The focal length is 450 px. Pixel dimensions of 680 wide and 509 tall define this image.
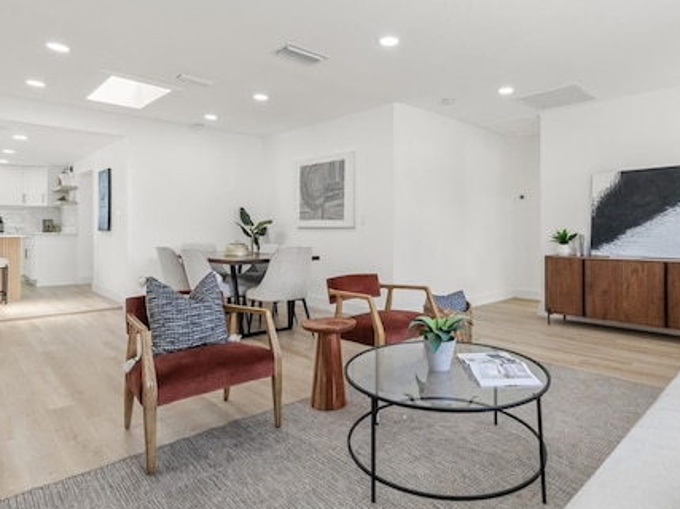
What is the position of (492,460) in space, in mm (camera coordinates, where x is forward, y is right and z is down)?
(2092, 725, 961)

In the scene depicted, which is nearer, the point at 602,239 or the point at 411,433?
the point at 411,433

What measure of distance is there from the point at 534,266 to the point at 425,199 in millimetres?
2406

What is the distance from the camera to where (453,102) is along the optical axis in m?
5.02

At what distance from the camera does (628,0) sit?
2602 millimetres

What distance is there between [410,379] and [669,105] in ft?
13.9

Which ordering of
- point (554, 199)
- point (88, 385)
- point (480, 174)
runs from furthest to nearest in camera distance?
point (480, 174), point (554, 199), point (88, 385)

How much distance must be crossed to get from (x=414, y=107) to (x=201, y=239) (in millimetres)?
3669

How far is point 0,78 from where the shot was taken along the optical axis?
15.5ft

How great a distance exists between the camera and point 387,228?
5287 mm

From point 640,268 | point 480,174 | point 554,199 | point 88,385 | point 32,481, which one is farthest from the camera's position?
point 480,174

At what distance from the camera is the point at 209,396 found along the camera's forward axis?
3129 mm

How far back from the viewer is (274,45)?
3.62 m

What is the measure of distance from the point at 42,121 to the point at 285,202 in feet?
9.95

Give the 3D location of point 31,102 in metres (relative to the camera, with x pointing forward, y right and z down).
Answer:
(5.55, -3.47, -1.75)

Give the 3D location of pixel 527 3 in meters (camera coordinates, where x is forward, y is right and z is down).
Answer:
(2.73, 1.22, -1.62)

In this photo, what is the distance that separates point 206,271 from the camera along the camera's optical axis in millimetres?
4556

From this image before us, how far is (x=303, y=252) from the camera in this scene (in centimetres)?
462

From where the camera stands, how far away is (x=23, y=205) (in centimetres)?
999

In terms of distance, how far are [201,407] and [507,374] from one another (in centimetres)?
191

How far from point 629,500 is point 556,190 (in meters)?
4.65

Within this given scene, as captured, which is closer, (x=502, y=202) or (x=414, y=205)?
(x=414, y=205)

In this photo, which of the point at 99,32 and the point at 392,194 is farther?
the point at 392,194
